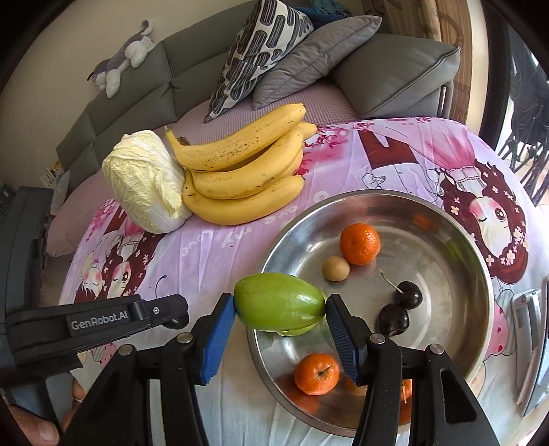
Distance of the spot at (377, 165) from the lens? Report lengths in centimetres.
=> 26.8 cm, roughly.
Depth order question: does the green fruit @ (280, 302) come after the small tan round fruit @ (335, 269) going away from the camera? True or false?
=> false
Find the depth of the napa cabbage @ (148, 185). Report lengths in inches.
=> It's 8.7 in away.
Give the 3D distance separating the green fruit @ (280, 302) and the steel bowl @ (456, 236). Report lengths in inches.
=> Best guess: 7.5 in.
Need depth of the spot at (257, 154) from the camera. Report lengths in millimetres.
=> Depth: 257 mm.
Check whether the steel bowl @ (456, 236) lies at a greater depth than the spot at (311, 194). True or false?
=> false
